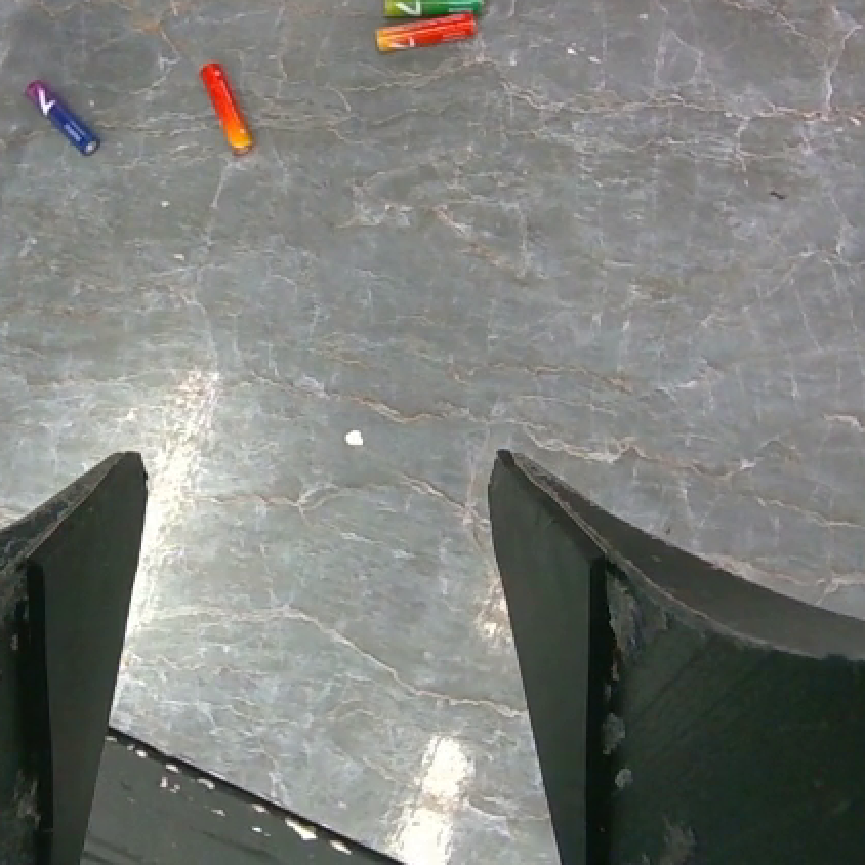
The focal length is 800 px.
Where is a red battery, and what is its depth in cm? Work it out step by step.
Position in the image: (226, 107)
Edge pixels: (208, 64), (246, 153)
Span in pixels = sqrt((246 - 208)^2 + (153 - 64)^2) = 97 px
Real span ≈ 4.5 cm
Distance = focal length * real span / span in pixels = 800 * 4.5 / 97 = 37.1 cm
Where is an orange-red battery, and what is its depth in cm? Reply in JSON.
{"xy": [427, 31], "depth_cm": 34.8}
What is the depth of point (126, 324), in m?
0.357
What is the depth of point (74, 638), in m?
0.107
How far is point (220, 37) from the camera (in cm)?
37.0
